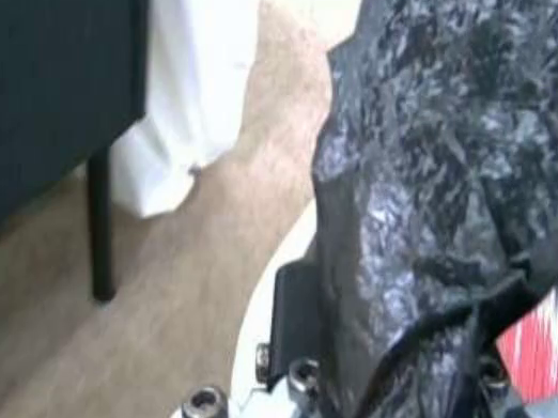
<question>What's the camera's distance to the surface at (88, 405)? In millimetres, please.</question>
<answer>513 millimetres.</answer>
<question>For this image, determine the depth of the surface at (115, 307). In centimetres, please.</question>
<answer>57.8 centimetres.</answer>
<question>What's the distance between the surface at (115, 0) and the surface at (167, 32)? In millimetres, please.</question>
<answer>105 millimetres.</answer>
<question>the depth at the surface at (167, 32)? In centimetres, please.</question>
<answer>48.4 centimetres.</answer>
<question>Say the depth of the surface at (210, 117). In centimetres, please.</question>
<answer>55.4 centimetres.</answer>
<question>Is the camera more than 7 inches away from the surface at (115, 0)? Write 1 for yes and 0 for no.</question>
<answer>1</answer>
